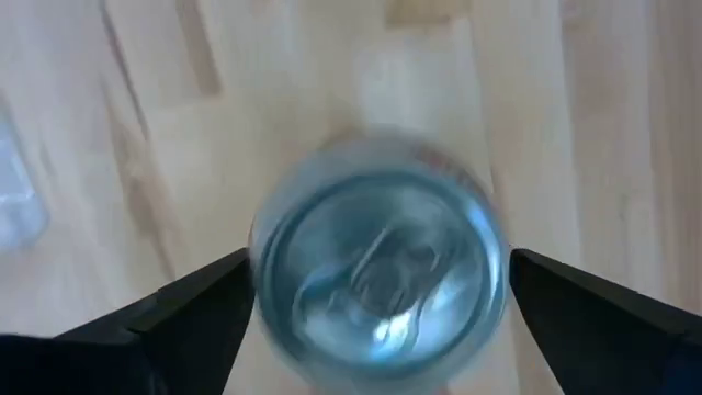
How far does the spot at (388, 262) lie from the point of view of this shot in mm? Use a full sentence.
The camera's distance to the spot at (388, 262) comes out to 86 millimetres.
Depth to the spot at (316, 99), please. Answer in mm. Use a full sentence.
The spot at (316, 99) has a depth from the camera of 183 millimetres.
Quick one: depth of the spot at (129, 31) in mm? Use a full sentence.
Seen from the camera, the spot at (129, 31) lies at a depth of 173 millimetres.
What depth does the camera see the spot at (608, 326) at in mm? Use a full sentence.
Seen from the camera, the spot at (608, 326) lies at a depth of 71 millimetres.
Camera distance of the spot at (71, 236) in mm? Use a full sentence.
The camera is separated from the spot at (71, 236) by 193 millimetres.
Tell me the distance from the viewpoint to the spot at (369, 247). Answer in mm. Use a full sentence.
Along the camera's viewing axis, the spot at (369, 247) is 85 millimetres out.
Let me know the depth of the spot at (138, 251). Answer in mm. Use a full sentence.
The photo places the spot at (138, 251) at a depth of 196 millimetres.
I'm wondering how far the spot at (138, 251) is from the spot at (388, 262). Answer in mm. Use a full sentence.
distance from the spot at (388, 262) to the spot at (138, 251) is roughly 169 millimetres
